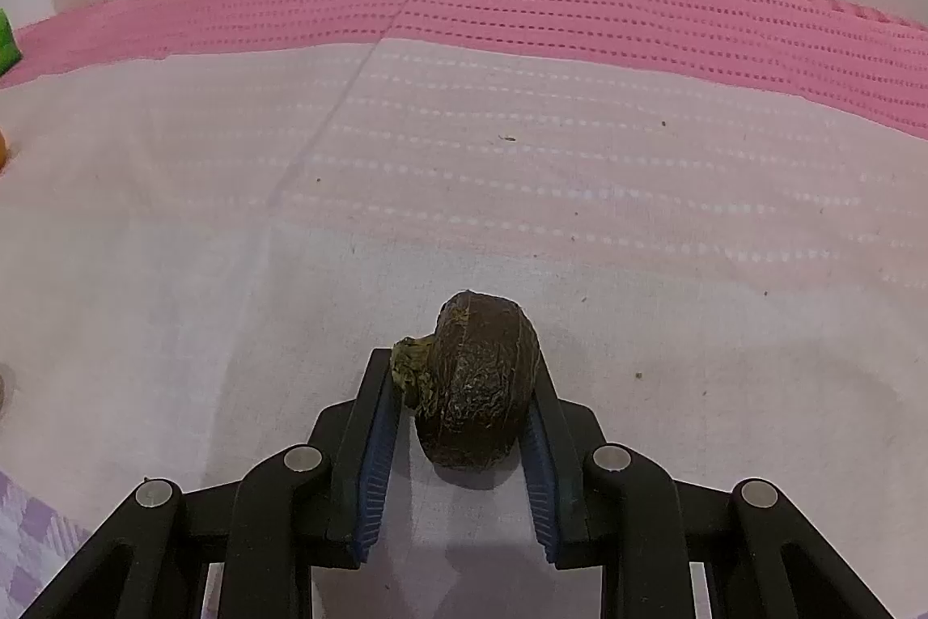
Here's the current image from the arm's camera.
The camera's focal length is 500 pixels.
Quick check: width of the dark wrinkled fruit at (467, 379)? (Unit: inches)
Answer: About 1.1 inches.
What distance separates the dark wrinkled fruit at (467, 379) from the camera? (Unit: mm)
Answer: About 95 millimetres.
